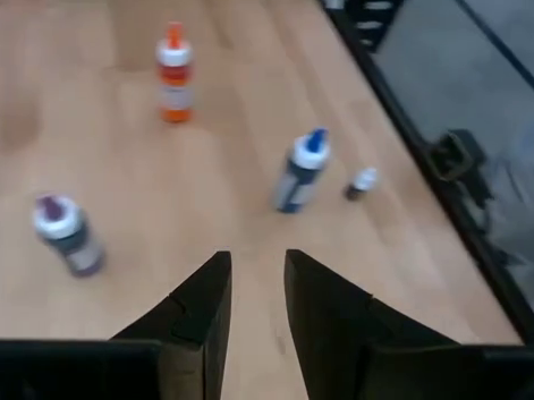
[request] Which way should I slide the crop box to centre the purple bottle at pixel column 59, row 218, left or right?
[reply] Left
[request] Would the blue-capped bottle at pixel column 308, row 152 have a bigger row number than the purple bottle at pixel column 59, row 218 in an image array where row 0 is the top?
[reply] No
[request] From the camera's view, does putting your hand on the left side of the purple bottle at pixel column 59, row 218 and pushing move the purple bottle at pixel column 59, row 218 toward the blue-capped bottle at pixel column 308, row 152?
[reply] Yes
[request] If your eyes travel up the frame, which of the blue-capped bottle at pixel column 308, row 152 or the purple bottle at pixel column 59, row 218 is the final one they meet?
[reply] The blue-capped bottle
